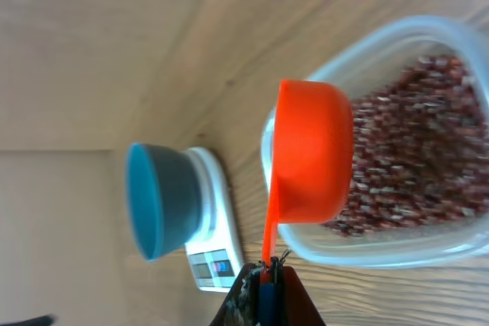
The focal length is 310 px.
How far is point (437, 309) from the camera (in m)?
0.214
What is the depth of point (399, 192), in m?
0.190
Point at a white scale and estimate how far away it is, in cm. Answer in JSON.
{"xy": [213, 247], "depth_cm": 44.0}
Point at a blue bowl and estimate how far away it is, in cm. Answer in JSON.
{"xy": [164, 195], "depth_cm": 36.6}
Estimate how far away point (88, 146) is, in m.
1.021
